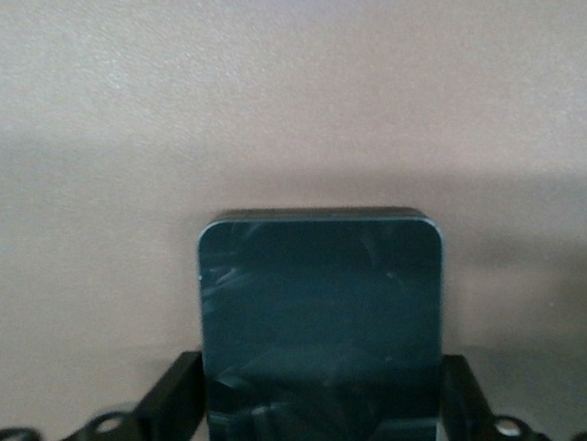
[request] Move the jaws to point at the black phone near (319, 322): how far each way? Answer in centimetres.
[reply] 0.1 centimetres left and 2.8 centimetres up
